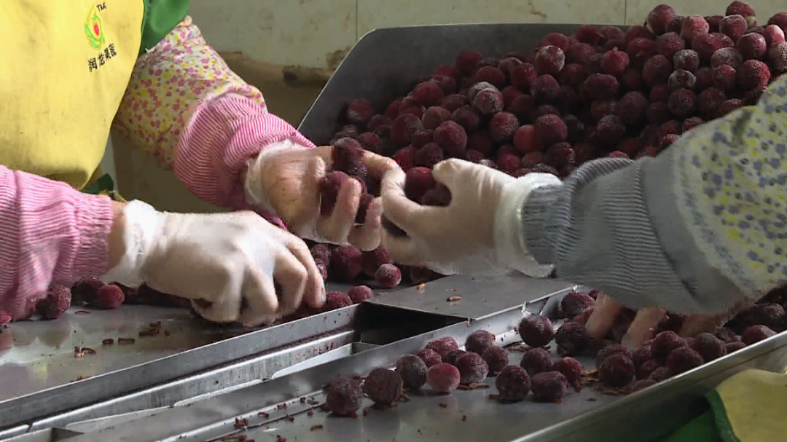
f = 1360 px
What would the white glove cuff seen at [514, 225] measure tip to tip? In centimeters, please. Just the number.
7.6
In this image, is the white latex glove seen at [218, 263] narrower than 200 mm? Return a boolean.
true
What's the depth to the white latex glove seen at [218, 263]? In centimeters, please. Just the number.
119.1
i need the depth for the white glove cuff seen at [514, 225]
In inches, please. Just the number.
43.4
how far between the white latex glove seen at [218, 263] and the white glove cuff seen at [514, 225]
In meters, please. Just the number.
0.267
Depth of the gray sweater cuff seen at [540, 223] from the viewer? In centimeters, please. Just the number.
108.6
